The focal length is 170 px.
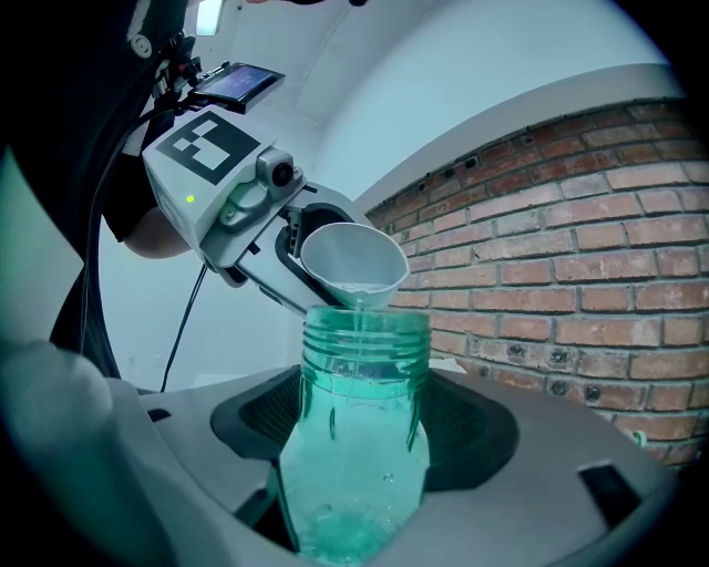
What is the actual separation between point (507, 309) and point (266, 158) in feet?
1.466

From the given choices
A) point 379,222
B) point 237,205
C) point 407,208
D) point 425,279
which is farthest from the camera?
point 379,222

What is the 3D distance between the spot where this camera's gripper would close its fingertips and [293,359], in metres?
1.323

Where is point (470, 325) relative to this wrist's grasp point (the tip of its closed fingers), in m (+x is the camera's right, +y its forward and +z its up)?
(0.275, 0.244, -0.043)

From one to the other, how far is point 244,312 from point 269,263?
4.299 feet

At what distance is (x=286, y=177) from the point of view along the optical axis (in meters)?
0.104

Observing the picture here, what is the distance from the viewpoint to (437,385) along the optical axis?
65mm

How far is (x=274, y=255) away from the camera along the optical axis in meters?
0.105

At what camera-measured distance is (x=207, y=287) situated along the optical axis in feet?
3.241

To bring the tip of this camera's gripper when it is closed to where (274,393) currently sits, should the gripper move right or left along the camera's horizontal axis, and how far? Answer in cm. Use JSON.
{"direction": "left", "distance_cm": 2.8}

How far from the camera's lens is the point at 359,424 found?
57 mm

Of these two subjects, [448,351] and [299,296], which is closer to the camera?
[299,296]

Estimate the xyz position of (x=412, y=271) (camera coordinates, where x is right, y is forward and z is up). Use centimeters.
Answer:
(17.7, 52.6, 4.2)

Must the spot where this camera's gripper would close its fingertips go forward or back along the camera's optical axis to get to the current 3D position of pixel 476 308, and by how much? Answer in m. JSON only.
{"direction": "forward", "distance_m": 0.236}

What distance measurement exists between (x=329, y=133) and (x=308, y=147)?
0.313 meters

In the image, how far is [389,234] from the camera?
64.7cm

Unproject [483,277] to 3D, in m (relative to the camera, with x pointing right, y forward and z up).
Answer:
(0.294, 0.338, 0.017)

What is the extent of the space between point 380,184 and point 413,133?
19.7cm

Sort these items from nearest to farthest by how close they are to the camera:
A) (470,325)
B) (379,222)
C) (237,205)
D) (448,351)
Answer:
(237,205) < (470,325) < (448,351) < (379,222)

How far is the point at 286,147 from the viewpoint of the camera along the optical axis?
4.301 feet

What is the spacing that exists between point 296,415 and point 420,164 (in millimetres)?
589

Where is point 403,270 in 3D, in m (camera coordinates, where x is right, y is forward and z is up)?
(0.032, 0.115, 0.010)

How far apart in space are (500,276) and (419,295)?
232mm

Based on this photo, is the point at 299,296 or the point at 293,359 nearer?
the point at 299,296

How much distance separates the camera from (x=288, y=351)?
3.929 ft

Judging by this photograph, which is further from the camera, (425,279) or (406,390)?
(425,279)

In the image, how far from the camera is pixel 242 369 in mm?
1054
